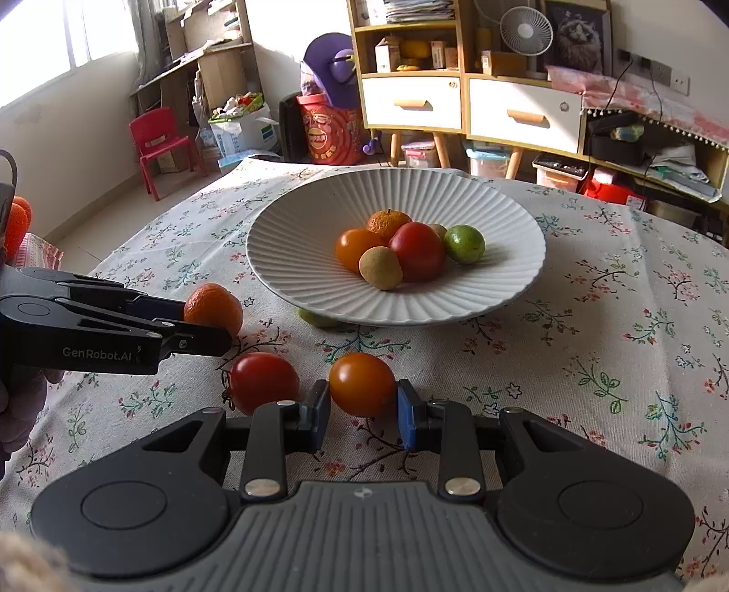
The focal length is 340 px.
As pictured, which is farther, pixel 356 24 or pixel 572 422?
pixel 356 24

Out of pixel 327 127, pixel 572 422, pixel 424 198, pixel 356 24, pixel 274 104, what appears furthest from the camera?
pixel 274 104

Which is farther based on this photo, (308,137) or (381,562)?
(308,137)

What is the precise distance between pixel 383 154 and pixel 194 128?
46.65 inches

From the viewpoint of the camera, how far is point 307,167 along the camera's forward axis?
45.3cm

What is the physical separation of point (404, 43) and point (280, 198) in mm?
1093

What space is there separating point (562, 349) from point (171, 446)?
0.19m

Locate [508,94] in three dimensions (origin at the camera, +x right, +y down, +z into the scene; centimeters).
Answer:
(43.4, -63.5, 78.6)

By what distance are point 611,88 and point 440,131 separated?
60.0 cm

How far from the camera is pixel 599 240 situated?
0.804 feet

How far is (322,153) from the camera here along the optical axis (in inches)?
51.40

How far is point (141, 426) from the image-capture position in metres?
0.17

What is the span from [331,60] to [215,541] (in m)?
1.38

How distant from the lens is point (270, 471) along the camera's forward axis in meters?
0.06

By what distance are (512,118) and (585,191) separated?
1.087ft

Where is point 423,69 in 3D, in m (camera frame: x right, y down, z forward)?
(0.217, -0.843, 0.958)

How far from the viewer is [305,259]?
227 mm

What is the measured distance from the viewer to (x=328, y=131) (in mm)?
1231

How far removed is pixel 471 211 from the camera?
257 millimetres

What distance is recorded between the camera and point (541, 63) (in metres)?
0.77

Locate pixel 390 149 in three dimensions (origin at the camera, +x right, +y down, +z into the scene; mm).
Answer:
(108, -605, 1176)

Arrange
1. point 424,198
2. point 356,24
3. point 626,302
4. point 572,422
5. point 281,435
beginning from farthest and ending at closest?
point 356,24
point 424,198
point 626,302
point 572,422
point 281,435

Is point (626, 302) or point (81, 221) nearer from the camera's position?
point (626, 302)
